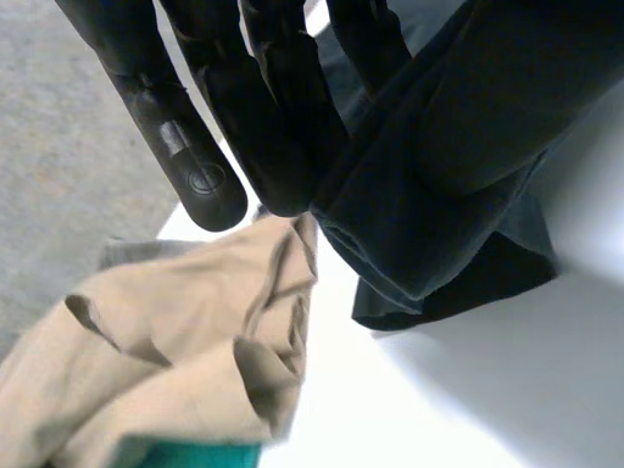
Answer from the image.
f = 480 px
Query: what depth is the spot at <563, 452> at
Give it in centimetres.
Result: 16.7 cm
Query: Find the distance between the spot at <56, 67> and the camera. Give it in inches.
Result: 24.0 in
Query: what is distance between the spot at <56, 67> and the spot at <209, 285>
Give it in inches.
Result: 17.1 in
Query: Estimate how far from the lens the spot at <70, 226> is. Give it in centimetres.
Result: 67.1 cm
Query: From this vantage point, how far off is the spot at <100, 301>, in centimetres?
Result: 40.4 cm
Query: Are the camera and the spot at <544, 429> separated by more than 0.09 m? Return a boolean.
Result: true
